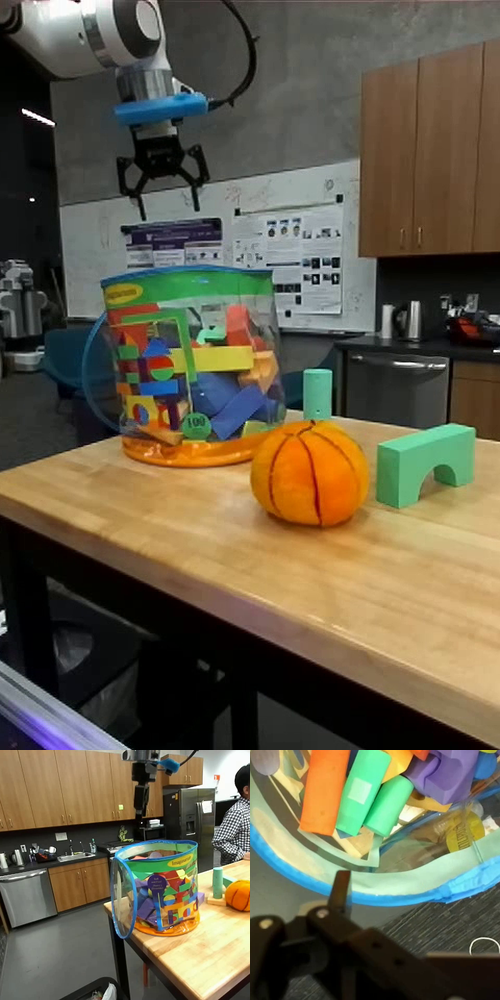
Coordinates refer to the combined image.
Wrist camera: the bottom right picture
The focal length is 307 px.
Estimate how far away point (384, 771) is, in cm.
34.4
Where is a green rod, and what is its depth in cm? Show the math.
Position in the image: (390, 805)
Edges: (374, 833), (403, 776)
Size in pixels = sqrt((403 - 374)**2 + (833 - 776)**2) = 64 px
Actual size ~ 7.7 cm
Depth = focal length * actual size / size in pixels = 307 * 7.7 / 64 = 36.9 cm
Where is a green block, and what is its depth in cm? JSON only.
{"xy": [364, 791], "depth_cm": 35.5}
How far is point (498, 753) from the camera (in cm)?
35.8
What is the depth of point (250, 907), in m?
2.229
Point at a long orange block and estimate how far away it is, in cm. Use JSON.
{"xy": [330, 769], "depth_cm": 31.5}
